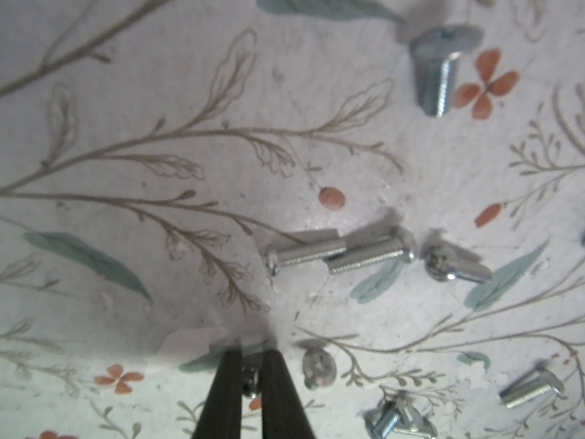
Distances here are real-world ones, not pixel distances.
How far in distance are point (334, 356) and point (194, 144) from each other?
0.283 feet

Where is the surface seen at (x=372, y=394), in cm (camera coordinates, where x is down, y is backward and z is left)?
(7.0, -12.3, -3.3)

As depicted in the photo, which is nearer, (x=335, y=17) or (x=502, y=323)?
(x=335, y=17)

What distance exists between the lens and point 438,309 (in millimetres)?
104

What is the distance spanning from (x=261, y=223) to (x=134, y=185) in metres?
0.032

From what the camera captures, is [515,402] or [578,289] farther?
[515,402]

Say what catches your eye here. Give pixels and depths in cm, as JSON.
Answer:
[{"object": "desktop", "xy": [100, 99], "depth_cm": 5.0}]

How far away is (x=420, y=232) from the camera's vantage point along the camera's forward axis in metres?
0.086

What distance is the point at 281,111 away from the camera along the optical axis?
60mm

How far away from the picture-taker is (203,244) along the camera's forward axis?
70 mm

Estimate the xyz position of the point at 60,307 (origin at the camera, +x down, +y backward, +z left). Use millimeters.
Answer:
(23, -69, 65)

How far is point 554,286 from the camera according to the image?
111mm

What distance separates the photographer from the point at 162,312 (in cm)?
7.7

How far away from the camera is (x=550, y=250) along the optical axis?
0.101 metres

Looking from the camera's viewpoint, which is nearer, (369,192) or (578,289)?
(369,192)

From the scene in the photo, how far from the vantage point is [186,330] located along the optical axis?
0.270ft

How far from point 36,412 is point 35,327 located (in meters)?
0.044

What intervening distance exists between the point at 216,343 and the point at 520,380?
0.469 feet
